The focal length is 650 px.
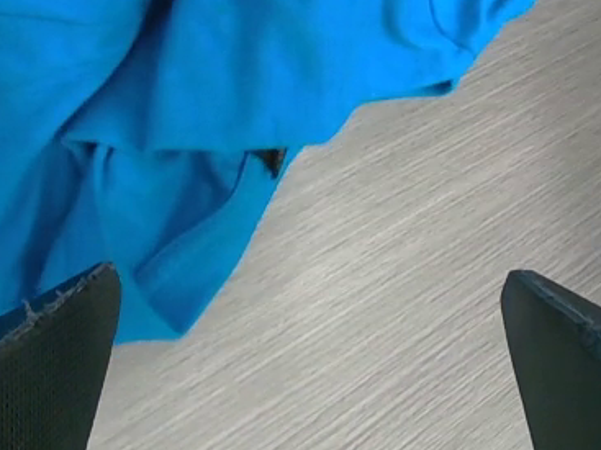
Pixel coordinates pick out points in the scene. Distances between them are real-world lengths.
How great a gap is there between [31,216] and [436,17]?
5.54 inches

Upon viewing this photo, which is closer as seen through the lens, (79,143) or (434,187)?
(79,143)

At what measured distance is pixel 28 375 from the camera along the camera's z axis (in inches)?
4.10

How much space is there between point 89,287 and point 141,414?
0.094m

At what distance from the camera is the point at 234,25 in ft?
0.563

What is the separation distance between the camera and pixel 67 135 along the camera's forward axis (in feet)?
0.583

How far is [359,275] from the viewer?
246 mm

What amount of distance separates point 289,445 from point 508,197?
0.455 ft

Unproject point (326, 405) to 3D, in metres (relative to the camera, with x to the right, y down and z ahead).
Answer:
(0.010, 0.068, 0.245)

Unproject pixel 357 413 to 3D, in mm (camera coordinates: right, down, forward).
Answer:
(23, 73, 253)

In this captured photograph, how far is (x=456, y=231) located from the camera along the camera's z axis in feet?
0.871

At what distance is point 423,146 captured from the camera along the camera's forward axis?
253 mm

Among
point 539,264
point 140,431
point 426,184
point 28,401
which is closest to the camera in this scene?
point 28,401

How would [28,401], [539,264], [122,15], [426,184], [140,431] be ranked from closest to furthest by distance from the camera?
[28,401] < [122,15] < [140,431] < [426,184] < [539,264]

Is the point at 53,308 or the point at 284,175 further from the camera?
the point at 284,175

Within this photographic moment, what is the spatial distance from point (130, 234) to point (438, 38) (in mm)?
117

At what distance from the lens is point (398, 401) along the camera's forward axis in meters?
0.261

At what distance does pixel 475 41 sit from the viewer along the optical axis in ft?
0.720

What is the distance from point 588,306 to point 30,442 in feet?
0.320

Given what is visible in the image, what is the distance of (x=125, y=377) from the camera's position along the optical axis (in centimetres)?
20.8

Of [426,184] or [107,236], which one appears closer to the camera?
[107,236]

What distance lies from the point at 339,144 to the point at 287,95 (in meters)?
0.062

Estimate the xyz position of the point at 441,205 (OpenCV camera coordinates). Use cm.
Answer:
(5.8, -0.8, 26.1)
